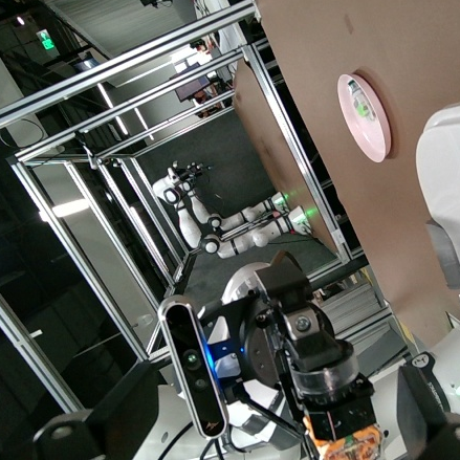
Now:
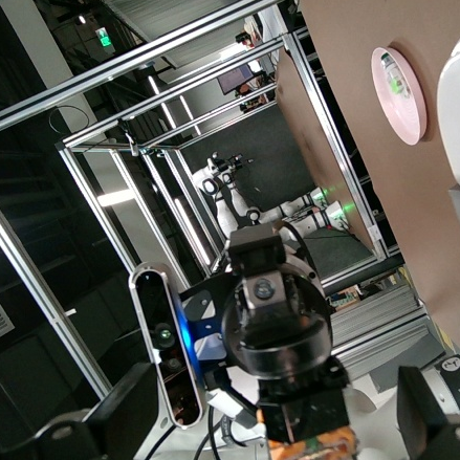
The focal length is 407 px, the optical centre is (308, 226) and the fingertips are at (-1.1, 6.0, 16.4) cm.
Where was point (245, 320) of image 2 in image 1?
[284, 347]
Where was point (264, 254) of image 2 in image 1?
[296, 293]
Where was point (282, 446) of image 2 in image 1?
[328, 443]
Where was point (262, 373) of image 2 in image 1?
[309, 389]
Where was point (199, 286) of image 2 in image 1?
[215, 313]
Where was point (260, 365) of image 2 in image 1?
[310, 383]
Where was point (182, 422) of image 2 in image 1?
[209, 434]
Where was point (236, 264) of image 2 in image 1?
[274, 303]
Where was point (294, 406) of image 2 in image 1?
[336, 412]
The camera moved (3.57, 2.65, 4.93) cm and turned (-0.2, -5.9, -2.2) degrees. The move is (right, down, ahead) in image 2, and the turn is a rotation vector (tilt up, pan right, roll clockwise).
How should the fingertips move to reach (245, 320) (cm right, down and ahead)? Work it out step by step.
Match in image 1: (284, 347)
Lens distortion: small
Without the rotation = (284, 347) rotated by (0.2, 5.9, 2.2) degrees = (321, 345)
Shift in x = 321 - 245 = 76 px
Pixels from centre = 321 - 308 = 13 px
Depth = (focal length × move right - pixels from centre × move ahead) / shift = (407 × 3.57 - 13 × 4.93) / 76 = (1452.99 - 64.09) / 76 = 1388.9 / 76 = 18.3 cm
Right of the camera = (x - centre x) × depth / focal length = (245 - 308) × 18.3 / 407 = -2.8 cm
Down from the camera = (y - centre y) × depth / focal length = (320 - 226) × 18.3 / 407 = 4.2 cm
From the fingertips = (right, down, depth) - fingertips = (-2.8, 4.2, 18.3) - (-1.1, 6.0, 16.4) = (-1.7, -1.8, 1.9) cm
Would the fingertips close on that exact spot? no
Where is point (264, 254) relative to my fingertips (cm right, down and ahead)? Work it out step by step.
Match in image 1: (296, 293)
Lens distortion: small
Without the rotation = (296, 293) rotated by (0.2, 5.9, 2.2) degrees = (335, 292)
Shift in x = 335 - 264 = 71 px
Pixels from centre = 335 - 308 = 27 px
Depth = (focal length × move right - pixels from centre × move ahead) / shift = (407 × 3.57 - 27 × 4.93) / 71 = (1452.99 - 133.11) / 71 = 1319.88 / 71 = 18.6 cm
Right of the camera = (x - centre x) × depth / focal length = (264 - 308) × 18.6 / 407 = -2.0 cm
Down from the camera = (y - centre y) × depth / focal length = (254 - 226) × 18.6 / 407 = 1.3 cm
From the fingertips = (right, down, depth) - fingertips = (-2.0, 1.3, 18.6) - (-1.1, 6.0, 16.4) = (-0.9, -4.7, 2.2) cm
Would the fingertips close on that exact spot? no
